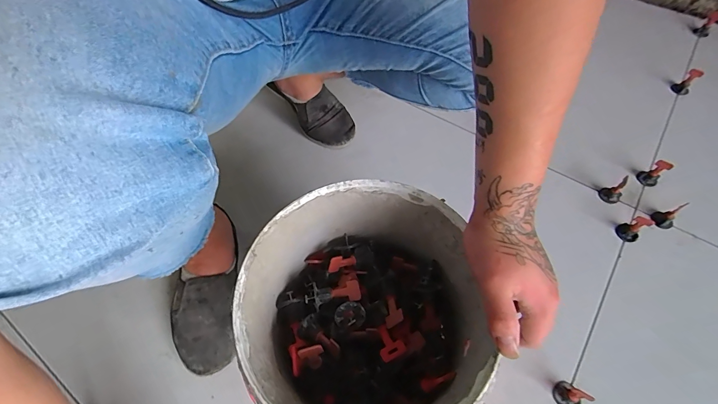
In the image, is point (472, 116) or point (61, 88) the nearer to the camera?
point (61, 88)

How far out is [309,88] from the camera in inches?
24.54

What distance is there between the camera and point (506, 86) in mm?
239

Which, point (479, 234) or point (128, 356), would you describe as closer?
point (479, 234)

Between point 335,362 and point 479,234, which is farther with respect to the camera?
point 335,362

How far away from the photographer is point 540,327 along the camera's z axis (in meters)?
0.29

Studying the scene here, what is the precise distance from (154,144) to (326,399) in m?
0.31

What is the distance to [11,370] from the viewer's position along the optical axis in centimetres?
24.6

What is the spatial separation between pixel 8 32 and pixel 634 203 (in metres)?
0.78

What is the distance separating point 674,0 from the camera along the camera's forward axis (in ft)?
2.84

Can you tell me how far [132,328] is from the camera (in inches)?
22.03

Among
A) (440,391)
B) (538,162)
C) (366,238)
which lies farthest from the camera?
(366,238)

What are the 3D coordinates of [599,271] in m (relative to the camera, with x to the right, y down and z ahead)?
(0.404, 0.116, 0.586)

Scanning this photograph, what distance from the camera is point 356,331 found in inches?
15.26

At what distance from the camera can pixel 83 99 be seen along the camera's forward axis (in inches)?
5.32

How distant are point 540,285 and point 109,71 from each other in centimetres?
31.1

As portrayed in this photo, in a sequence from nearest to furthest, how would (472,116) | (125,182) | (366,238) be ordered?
(125,182)
(366,238)
(472,116)

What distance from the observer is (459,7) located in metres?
0.36

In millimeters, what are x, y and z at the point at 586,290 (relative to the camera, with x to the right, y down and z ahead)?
(395, 153, 605)

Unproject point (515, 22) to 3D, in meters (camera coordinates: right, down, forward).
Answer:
(0.097, -0.111, 0.215)

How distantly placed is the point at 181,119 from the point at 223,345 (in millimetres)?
408

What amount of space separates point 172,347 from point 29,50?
507 mm

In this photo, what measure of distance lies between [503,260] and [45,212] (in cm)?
28.1
